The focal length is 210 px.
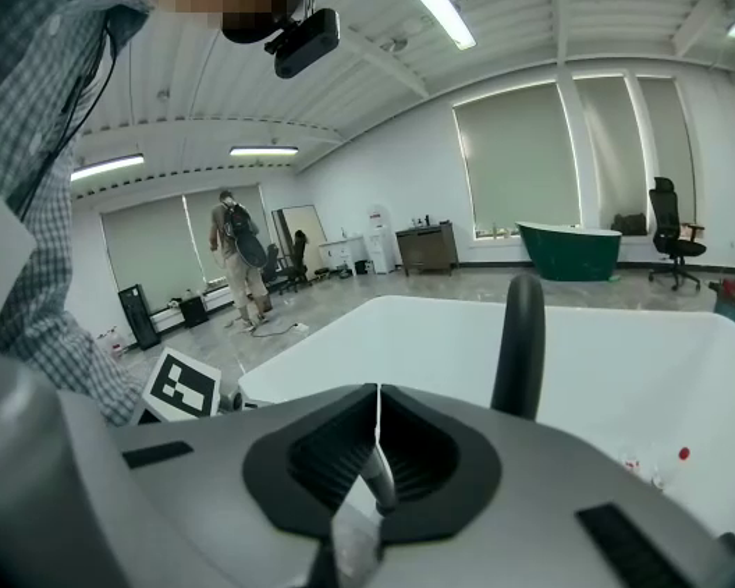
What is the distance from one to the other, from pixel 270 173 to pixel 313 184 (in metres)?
1.152

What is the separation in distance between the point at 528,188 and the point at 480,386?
3.163 m

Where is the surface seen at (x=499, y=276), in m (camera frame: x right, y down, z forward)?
(1.873, -0.228, 2.678)

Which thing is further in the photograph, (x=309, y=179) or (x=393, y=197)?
(x=309, y=179)

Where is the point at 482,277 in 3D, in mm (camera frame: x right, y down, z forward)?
(1647, -215, 2770)

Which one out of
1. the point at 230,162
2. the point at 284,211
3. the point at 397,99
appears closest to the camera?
the point at 397,99

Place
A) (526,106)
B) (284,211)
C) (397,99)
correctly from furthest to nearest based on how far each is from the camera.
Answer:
(284,211), (397,99), (526,106)

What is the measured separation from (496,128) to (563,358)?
3446mm

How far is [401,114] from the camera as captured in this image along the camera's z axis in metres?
2.967

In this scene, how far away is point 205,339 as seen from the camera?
2.722 meters

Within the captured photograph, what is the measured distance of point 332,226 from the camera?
5130mm

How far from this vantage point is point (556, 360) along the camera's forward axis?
56.9 cm

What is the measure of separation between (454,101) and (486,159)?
110.2 centimetres

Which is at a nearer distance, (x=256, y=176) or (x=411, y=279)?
(x=411, y=279)

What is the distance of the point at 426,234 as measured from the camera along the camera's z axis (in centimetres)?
307.6

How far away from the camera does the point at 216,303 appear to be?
4.156 m

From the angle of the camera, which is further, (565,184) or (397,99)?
(397,99)

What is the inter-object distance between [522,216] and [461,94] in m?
2.184

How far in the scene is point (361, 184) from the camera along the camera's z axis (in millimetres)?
4095

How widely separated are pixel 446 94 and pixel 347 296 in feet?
12.152

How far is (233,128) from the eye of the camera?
2.326m

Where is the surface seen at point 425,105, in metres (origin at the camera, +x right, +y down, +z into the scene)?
(0.945, -3.157, 2.672)

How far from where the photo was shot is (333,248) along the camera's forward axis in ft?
15.523
